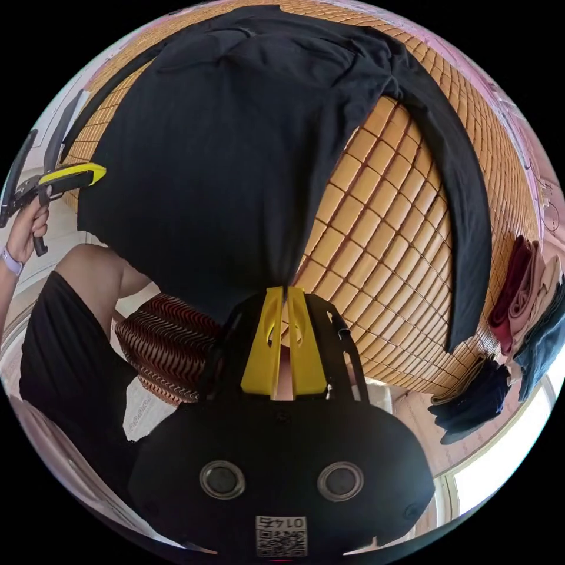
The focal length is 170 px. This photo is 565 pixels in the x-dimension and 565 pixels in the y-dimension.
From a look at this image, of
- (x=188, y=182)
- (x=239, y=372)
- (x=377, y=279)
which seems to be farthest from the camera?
(x=377, y=279)

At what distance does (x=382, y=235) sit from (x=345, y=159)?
0.092 m

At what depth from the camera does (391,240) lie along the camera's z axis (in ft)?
0.539

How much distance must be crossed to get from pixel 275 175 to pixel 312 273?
11.0 cm

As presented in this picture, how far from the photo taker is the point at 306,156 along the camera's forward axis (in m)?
0.130

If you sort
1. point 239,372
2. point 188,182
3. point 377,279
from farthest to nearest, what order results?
1. point 377,279
2. point 188,182
3. point 239,372

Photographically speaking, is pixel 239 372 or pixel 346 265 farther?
pixel 346 265

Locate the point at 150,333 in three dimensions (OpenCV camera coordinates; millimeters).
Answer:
(-301, 108, 307)

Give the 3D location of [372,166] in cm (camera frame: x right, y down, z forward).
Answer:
(9.9, -13.0, 13.5)

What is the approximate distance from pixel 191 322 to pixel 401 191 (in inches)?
18.54

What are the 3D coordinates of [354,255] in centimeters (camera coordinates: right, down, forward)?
(8.2, -3.6, 17.2)

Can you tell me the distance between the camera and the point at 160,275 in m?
0.193

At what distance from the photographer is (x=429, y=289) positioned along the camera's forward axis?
0.181 metres

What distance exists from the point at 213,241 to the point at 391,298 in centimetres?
22.9

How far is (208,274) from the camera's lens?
18.4 centimetres

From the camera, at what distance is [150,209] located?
0.155 metres

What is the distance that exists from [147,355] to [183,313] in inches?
5.66

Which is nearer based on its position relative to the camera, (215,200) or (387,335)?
(215,200)

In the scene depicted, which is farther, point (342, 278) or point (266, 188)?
point (342, 278)

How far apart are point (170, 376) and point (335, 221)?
398mm

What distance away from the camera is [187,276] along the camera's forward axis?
187 mm

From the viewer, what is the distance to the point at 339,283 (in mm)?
185

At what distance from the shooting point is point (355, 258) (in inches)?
6.82
